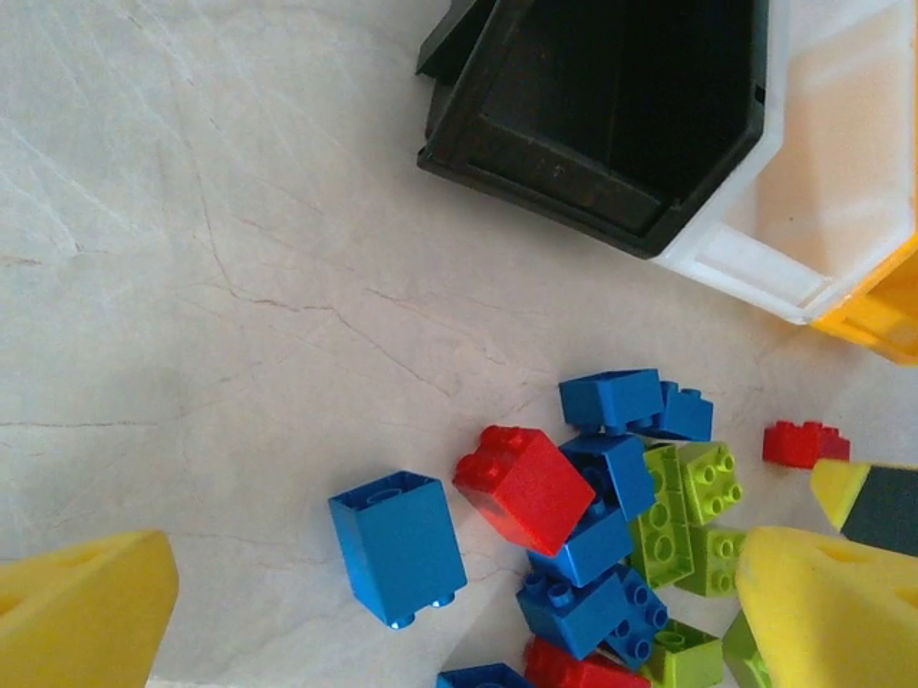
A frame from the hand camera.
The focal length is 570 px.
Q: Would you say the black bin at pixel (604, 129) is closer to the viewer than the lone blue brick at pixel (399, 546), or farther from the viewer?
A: farther
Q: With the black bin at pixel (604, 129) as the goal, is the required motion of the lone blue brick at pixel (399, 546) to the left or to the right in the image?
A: right
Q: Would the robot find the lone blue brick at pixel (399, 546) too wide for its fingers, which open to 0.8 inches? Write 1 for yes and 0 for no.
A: 1
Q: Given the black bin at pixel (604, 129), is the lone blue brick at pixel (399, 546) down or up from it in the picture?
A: down
